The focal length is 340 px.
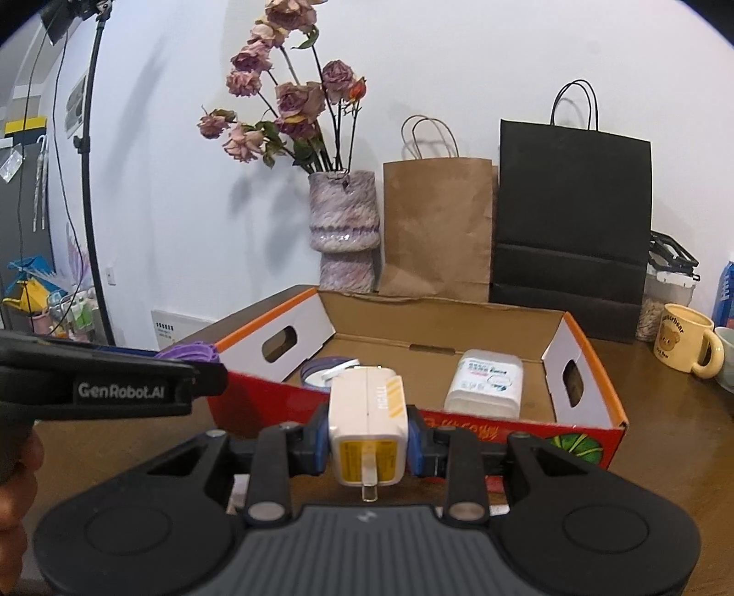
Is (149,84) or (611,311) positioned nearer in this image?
(611,311)

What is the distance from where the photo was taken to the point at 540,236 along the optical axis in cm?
46.8

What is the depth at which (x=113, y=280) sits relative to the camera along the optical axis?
49.99 inches

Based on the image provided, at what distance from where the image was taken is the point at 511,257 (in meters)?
0.50

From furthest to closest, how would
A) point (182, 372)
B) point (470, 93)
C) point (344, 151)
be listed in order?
1. point (344, 151)
2. point (470, 93)
3. point (182, 372)

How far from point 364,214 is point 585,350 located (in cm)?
44.7

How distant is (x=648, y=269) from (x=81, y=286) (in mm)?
2231

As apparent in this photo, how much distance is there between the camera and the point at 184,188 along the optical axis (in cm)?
88.7

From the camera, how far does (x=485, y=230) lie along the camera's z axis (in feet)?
1.78

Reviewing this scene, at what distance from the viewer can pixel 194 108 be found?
768mm

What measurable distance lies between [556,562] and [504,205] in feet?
1.73

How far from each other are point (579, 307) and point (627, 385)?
6.76 inches

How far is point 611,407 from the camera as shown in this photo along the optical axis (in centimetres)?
19.3

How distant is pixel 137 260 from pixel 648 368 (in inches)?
61.62

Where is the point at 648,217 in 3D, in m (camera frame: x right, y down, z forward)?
(0.429, -0.176, 0.369)

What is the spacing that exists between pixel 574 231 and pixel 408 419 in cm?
47.1

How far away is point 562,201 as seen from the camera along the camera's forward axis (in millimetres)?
434

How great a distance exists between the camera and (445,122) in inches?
21.86

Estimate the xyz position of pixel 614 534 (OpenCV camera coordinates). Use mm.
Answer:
(43, 36, 40)

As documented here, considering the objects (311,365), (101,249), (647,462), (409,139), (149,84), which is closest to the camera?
(647,462)

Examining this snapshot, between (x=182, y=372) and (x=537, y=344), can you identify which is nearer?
(x=182, y=372)

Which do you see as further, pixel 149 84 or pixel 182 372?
pixel 149 84

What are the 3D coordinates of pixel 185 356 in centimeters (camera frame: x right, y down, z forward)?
(-11.4, 1.6, 18.9)
